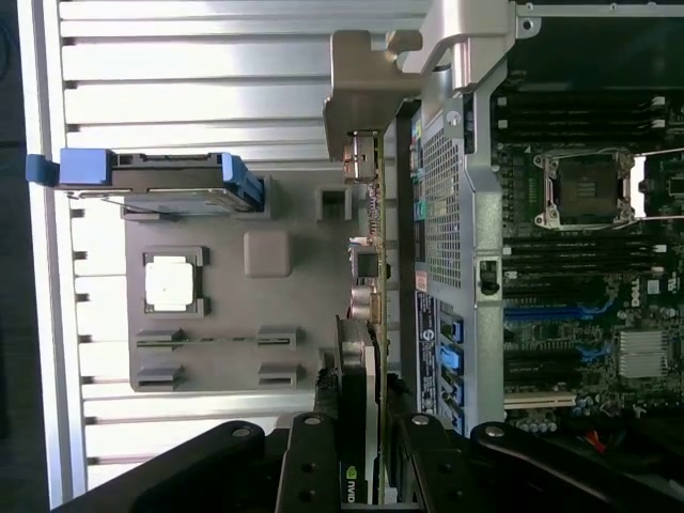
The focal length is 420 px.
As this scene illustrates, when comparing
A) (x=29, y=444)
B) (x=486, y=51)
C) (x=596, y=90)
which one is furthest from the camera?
(x=29, y=444)

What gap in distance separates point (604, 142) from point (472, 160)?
0.224 meters

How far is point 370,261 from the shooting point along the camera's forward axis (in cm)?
14.5

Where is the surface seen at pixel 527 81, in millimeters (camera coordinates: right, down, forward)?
(167, -161, 373)

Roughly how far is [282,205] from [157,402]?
8.88 inches

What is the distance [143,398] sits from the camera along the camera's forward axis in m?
0.405

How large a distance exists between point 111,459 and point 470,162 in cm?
42.2

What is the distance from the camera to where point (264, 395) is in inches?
16.00

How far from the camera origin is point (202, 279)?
39.5cm

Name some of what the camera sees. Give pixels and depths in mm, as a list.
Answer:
- grey holder tray (231, 310): 399 mm
- gpu (359, 405): 133 mm
- CPU chip (171, 285): 379 mm
- blue-labelled hard drive (161, 182): 245 mm
- open PC case (445, 214): 299 mm

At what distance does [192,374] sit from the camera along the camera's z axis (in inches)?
15.69

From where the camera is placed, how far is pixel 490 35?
237 mm

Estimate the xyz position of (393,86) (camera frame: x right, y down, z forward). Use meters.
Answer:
(0.015, -0.049, 0.118)

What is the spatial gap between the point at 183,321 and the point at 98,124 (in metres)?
0.203

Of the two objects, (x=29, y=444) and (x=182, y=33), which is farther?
(x=29, y=444)

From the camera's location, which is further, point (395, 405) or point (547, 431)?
point (547, 431)

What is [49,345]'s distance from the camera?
395mm

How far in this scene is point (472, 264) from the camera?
24.3cm
